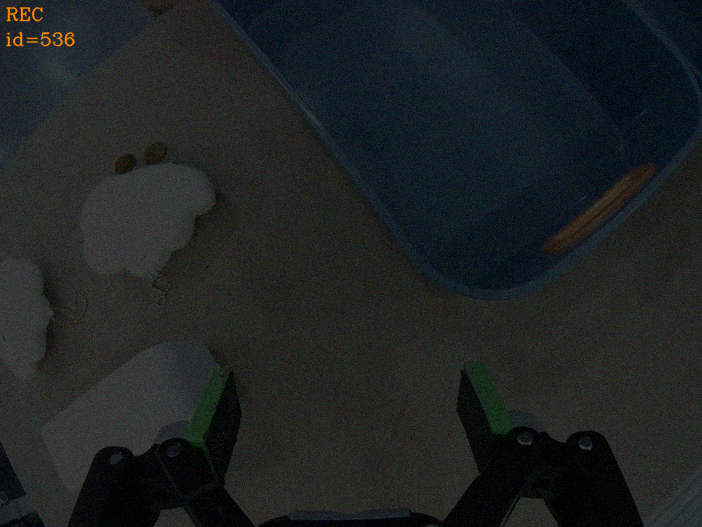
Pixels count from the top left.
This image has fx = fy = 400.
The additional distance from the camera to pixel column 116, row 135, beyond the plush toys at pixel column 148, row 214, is 5.0 cm.
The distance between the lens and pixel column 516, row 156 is 23.2 cm.
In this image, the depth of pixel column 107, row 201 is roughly 23.0 cm.
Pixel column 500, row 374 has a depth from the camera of 22.9 cm.
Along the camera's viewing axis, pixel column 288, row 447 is 23.8 cm out.
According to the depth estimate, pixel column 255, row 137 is 26.4 cm from the camera.
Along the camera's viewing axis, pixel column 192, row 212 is 24.3 cm out.
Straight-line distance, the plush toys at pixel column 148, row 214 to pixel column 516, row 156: 23.7 cm.
